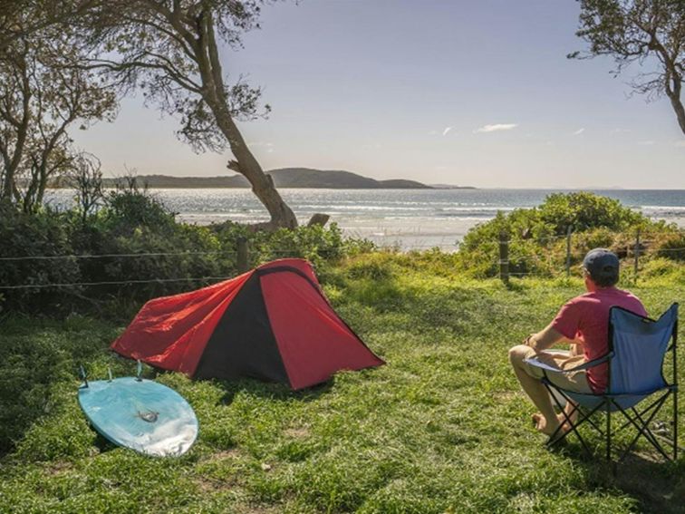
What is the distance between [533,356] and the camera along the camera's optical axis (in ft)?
13.5

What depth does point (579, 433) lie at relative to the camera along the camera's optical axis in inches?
165

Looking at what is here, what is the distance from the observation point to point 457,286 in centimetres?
1116

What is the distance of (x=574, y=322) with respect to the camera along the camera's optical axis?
3.86 metres

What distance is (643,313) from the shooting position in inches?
155

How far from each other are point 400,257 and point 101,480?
11160mm

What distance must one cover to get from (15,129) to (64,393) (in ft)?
55.6

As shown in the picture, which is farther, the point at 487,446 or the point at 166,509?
the point at 487,446

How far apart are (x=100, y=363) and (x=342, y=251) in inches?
325

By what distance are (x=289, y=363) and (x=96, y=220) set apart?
231 inches

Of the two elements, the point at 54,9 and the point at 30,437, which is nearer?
the point at 30,437

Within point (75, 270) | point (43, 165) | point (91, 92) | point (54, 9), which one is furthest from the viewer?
point (91, 92)

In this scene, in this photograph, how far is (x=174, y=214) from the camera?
40.1ft

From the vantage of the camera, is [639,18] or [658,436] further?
[639,18]

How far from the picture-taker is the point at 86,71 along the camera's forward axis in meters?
17.5

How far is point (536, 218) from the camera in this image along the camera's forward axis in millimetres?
19094

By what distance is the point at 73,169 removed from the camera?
16172 millimetres

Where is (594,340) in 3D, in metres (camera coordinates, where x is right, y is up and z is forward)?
(1.54, -0.51, 3.82)

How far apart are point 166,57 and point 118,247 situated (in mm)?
9638

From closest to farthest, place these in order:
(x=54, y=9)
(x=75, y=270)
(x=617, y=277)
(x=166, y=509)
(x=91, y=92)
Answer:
1. (x=166, y=509)
2. (x=617, y=277)
3. (x=75, y=270)
4. (x=54, y=9)
5. (x=91, y=92)

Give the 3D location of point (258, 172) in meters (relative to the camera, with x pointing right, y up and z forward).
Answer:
(-2.28, 2.30, 17.12)

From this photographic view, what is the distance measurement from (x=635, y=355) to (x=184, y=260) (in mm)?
7121

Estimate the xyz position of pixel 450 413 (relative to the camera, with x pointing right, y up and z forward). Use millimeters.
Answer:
(825, -1195, 4789)
